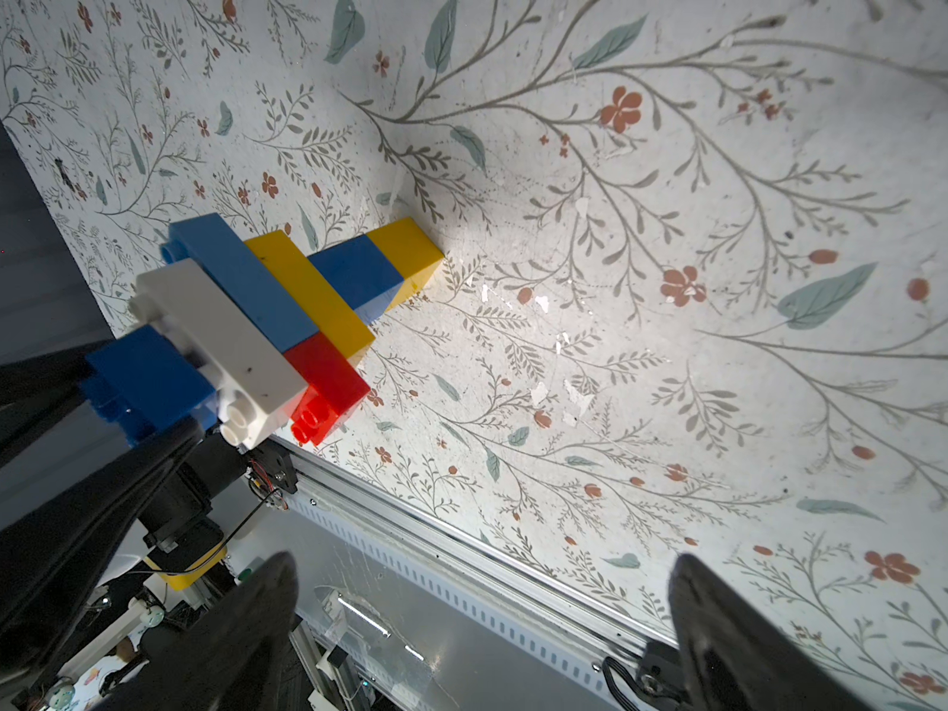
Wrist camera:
(1) Sideways, where's the blue building block @ (279, 295) compared to the fingertips? (in centimeters) Roughly is fine.
Solution: left by 8
(2) Tell me whether the jaws would still fall short of the blue building block @ (279, 295) once pushed 5cm along their axis.
Solution: Yes
(3) up or down, gripper frame, gripper line to the blue building block @ (279, 295), how far
(in centimeters) Roughly is fine.
Solution: up by 4
